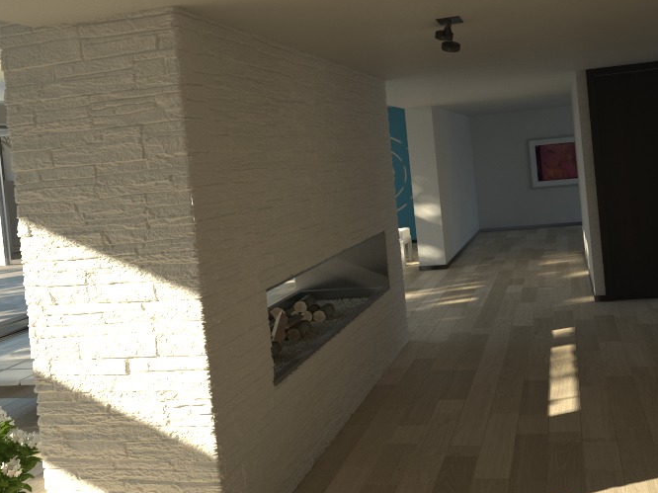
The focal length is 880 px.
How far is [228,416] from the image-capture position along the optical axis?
315 cm

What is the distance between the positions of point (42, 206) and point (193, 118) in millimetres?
636

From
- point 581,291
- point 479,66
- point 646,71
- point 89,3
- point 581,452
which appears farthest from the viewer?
point 581,291

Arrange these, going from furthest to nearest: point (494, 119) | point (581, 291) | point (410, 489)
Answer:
1. point (494, 119)
2. point (581, 291)
3. point (410, 489)

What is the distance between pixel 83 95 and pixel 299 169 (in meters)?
1.39

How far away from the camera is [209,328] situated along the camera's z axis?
3051mm

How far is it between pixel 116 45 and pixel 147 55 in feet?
0.42

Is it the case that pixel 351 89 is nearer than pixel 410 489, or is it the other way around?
pixel 410 489

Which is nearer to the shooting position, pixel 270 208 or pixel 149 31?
pixel 149 31

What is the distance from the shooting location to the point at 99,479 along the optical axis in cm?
317

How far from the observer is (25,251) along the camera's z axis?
10.3ft

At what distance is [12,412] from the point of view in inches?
219

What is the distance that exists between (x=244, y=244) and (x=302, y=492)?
113 cm

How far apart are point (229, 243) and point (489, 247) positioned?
955cm

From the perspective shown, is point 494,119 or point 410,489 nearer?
point 410,489

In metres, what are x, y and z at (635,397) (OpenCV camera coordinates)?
(1.60, 0.79, 4.71)

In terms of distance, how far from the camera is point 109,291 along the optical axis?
121 inches

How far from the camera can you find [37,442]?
11.2ft

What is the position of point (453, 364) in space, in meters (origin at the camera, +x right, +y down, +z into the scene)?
(0.81, 0.76, 5.80)

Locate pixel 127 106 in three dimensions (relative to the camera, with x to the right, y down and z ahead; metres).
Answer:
(-0.69, -0.48, 2.98)

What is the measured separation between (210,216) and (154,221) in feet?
0.68

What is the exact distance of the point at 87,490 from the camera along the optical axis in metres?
3.19

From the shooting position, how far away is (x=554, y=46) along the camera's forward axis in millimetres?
5347
